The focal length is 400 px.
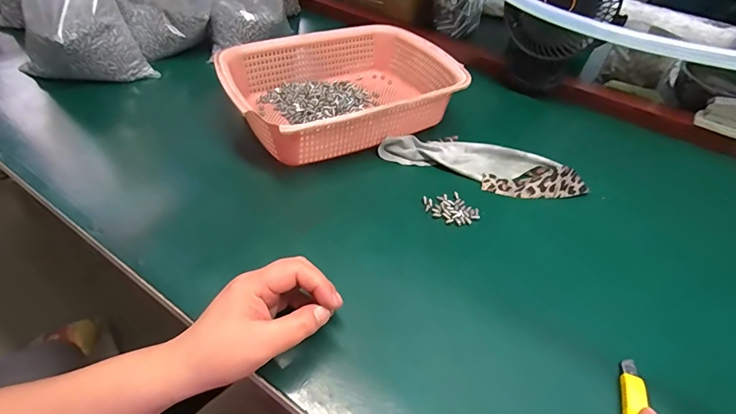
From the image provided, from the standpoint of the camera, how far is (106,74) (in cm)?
56.9

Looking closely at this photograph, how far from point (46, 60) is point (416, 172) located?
520 mm

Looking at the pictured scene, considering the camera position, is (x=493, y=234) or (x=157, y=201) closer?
(x=493, y=234)

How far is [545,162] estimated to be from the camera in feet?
1.679

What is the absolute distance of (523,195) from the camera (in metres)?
0.483

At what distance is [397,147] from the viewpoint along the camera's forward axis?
1.680ft

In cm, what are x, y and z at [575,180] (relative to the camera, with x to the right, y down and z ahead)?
(25.7, -3.2, 49.7)

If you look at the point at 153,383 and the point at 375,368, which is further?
the point at 375,368

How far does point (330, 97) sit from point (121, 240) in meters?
0.477

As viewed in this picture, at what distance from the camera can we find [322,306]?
301mm

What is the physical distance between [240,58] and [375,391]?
44.4cm

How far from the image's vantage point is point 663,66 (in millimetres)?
643

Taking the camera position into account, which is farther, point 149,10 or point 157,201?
point 157,201

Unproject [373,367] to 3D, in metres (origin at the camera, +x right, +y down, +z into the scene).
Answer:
(0.005, 0.130, 0.326)

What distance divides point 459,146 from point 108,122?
0.531 meters

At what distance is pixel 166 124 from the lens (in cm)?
66.0

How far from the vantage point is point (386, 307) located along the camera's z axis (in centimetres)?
37.3

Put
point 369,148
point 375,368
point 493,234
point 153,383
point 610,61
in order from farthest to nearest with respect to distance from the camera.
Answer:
point 610,61, point 369,148, point 493,234, point 375,368, point 153,383

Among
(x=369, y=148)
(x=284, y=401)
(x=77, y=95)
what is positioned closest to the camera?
(x=284, y=401)

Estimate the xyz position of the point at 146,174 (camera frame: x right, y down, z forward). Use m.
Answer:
(-0.381, -0.057, 0.692)

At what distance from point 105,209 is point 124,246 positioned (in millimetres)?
83

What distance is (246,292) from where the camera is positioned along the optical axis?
28.3cm

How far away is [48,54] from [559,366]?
2.311 feet
